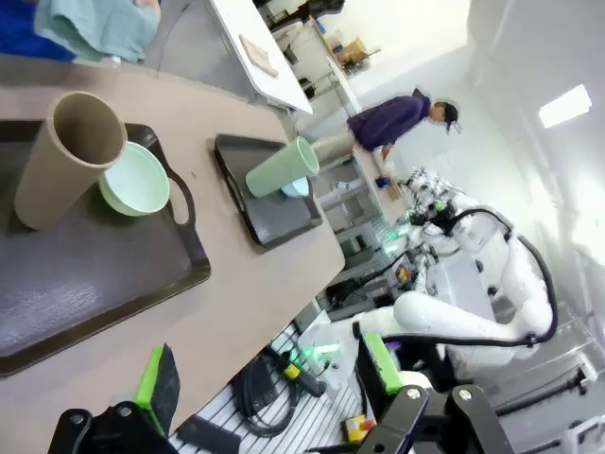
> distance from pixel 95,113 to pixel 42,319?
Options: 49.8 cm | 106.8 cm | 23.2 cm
23.2 cm
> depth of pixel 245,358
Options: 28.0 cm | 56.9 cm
56.9 cm
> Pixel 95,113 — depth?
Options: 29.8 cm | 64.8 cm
29.8 cm
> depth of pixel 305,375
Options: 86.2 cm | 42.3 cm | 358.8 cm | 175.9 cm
86.2 cm
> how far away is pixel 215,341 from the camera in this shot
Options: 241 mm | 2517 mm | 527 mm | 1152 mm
527 mm
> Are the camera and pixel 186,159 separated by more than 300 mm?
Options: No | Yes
Yes
